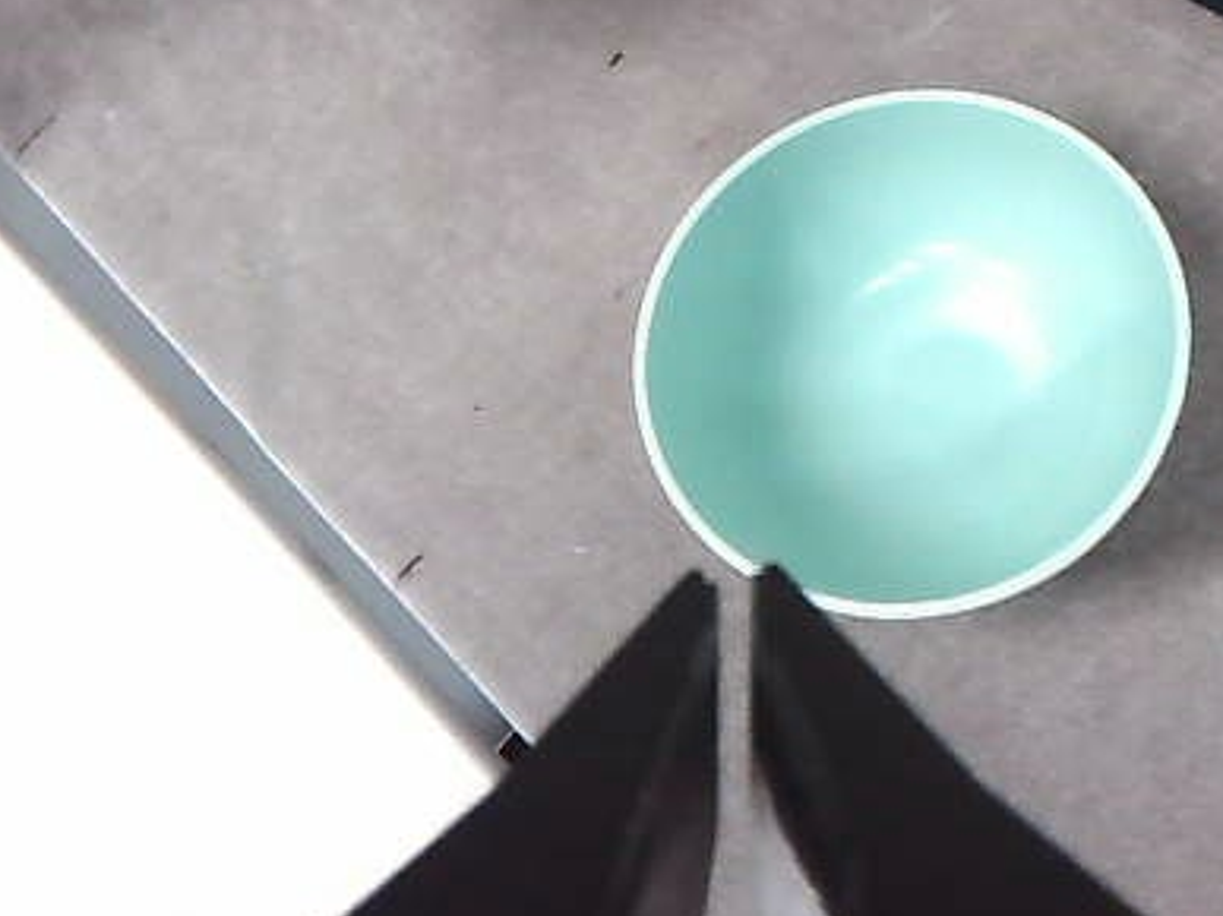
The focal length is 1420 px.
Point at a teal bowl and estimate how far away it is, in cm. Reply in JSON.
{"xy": [908, 358], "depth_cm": 36.0}
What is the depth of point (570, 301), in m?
0.400
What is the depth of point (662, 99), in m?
0.417
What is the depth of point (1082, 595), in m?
0.328
